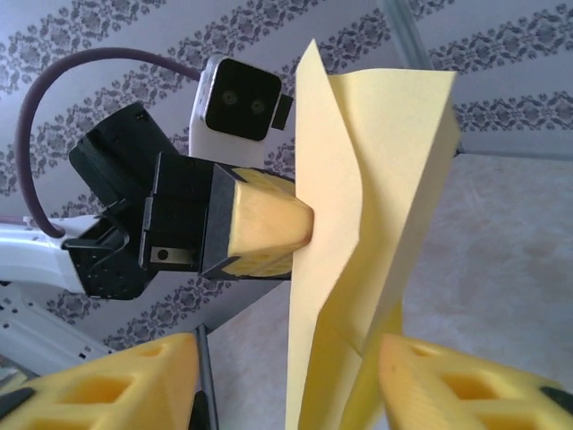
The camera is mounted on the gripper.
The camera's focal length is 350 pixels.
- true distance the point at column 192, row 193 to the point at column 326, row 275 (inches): 4
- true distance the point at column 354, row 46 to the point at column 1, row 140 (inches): 28
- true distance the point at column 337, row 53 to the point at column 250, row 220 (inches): 28
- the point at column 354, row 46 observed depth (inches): 30
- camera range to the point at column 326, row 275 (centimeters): 13
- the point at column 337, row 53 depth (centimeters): 75
